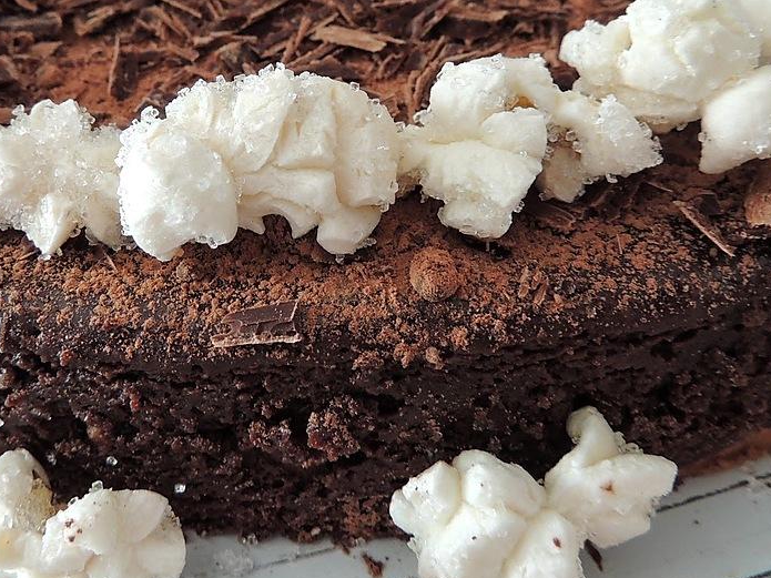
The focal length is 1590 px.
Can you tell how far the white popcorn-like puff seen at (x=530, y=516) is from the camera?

approx. 22.7 cm

